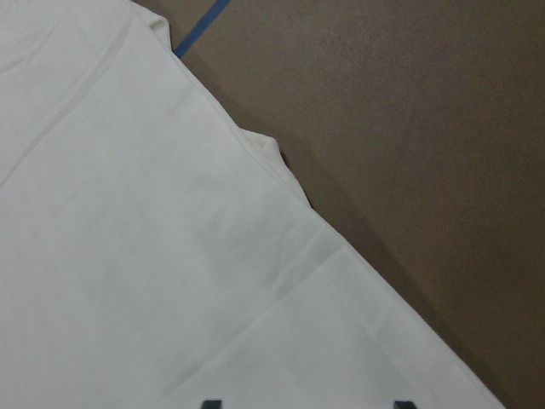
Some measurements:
Q: What's nearer the camera in this picture, the cloth near (129, 256) or point (490, 295)?
[A] point (490, 295)
[B] the cloth near (129, 256)
A: A
Q: Depth to point (146, 47), please.
[A] 11.3in
[B] 6.8in
[C] 4.1in
A: A
Q: Point (7, 232) — depth?
[A] 12.6in
[B] 26.4in
A: A
Q: In terms of distance from the camera, by what margin does point (8, 354) exceed point (447, 16)?
[A] 3.6in
[B] 1.8in
A: A
